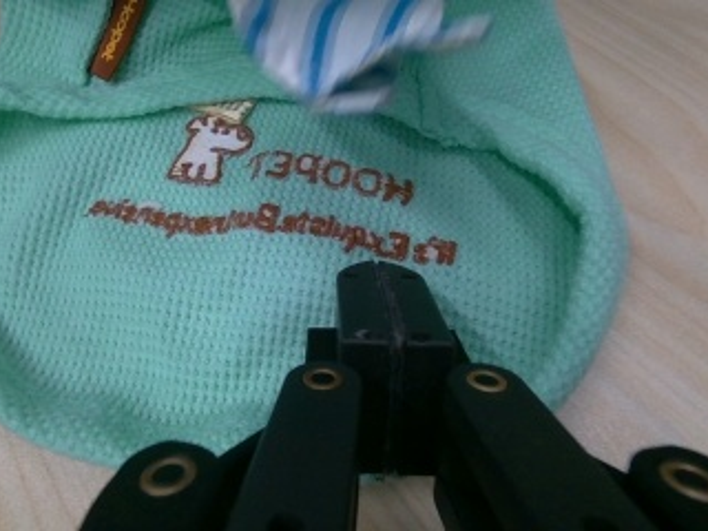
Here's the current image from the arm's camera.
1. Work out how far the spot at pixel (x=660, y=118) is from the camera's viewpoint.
13.5 cm
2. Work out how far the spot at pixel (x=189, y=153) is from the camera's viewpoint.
12.0 cm
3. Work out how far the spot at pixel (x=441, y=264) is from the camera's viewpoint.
10.6 cm
